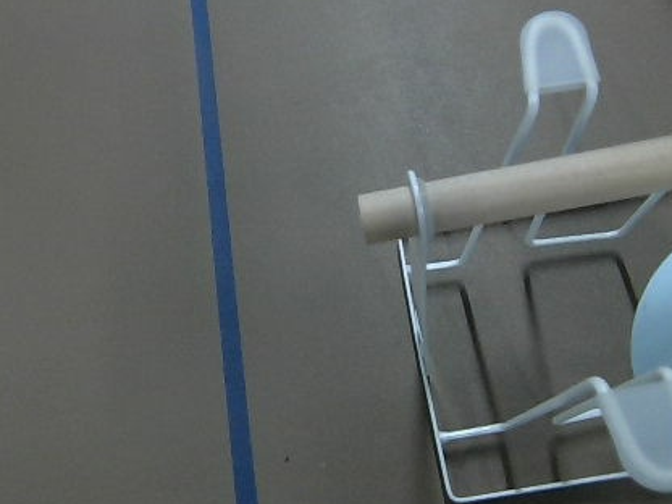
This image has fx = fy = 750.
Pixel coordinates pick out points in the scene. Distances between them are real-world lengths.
direct distance point (26, 344)–point (133, 319) ... 5.8 cm.
depth to point (480, 159) ... 38.0 cm.
point (146, 407) depth (from camera) ... 35.8 cm.
